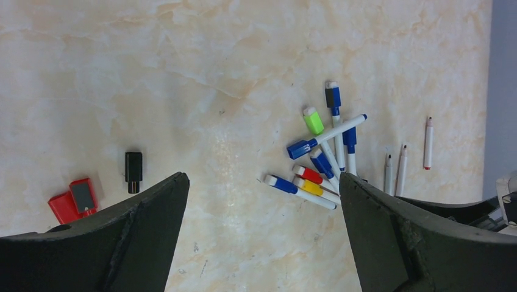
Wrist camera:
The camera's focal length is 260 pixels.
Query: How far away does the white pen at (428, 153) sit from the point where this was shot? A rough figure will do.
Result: Somewhere near 42 cm.
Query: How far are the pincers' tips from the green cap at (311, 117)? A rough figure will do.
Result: That's about 16 cm.
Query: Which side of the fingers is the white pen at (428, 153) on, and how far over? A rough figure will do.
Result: Probably 27 cm right.
